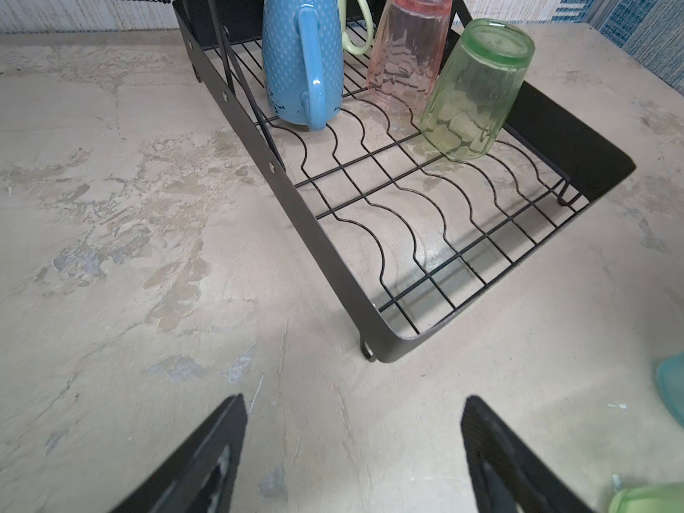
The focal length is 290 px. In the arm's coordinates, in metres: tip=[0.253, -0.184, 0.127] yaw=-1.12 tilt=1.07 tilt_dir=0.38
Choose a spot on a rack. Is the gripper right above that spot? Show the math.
Rack: at (580, 146)
Where the gripper would land: (333, 435)
Offset right in the image ≈ 0.238 m
Offset up in the image ≈ 0.232 m
Image right, in the arm's axes = (cos(yaw), sin(yaw)) = (cos(-1.12), sin(-1.12)) = (0.436, -0.900)
Image up, in the arm's axes = (-sin(yaw), cos(yaw)) = (0.900, 0.436)
Move = offset right × image right + offset up × image up = 0.238 × (0.436, -0.900) + 0.232 × (0.900, 0.436) = (0.313, -0.113) m
New position = tip + move = (0.253, -0.184) + (0.313, -0.113) = (0.566, -0.297) m
Length of the move = √(0.313² + (-0.113)²) = 0.333 m
Lined up (within 0.02 m)? 0.333 ≥ 0.02, so no
